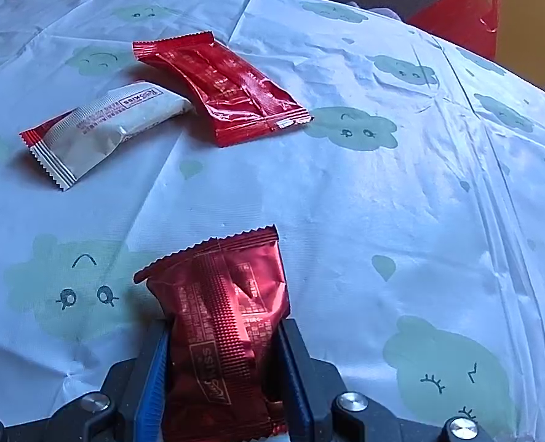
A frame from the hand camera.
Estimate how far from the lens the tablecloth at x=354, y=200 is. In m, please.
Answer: approx. 0.182 m
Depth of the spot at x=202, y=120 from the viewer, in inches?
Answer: approx. 8.0 in
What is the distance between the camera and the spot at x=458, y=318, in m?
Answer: approx. 0.146 m
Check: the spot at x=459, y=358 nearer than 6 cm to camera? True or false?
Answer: false
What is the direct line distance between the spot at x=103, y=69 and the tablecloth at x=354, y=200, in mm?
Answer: approx. 188 mm
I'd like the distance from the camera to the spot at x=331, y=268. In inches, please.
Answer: approx. 6.1 in
